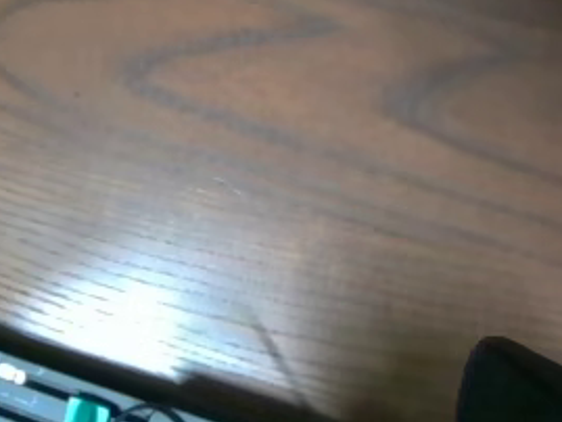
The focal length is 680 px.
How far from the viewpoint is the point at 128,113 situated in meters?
0.36

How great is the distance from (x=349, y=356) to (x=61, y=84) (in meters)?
0.21

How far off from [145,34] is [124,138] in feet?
0.19

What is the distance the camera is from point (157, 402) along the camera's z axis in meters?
0.36

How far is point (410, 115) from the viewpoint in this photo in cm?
35.0

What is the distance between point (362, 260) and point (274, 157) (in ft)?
0.22

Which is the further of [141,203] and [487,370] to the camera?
[141,203]

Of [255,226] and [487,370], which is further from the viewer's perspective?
[255,226]

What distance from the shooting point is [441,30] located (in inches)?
13.65

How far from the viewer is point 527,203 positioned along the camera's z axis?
0.35 metres

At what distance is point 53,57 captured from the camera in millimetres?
356

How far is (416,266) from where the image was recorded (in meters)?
0.35

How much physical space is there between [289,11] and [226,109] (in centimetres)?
6.0

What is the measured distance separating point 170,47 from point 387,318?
6.93 inches

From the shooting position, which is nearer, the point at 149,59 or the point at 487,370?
the point at 487,370

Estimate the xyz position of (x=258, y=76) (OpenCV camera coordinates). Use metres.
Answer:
(-0.012, -0.070, 0.352)

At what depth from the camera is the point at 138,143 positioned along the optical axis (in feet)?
1.17

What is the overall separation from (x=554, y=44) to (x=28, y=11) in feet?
0.88

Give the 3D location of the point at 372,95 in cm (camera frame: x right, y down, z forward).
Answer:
(4.4, -5.8, 35.0)

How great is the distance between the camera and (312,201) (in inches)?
13.97

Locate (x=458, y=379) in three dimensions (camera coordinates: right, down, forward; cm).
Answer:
(8.1, 7.9, 35.7)
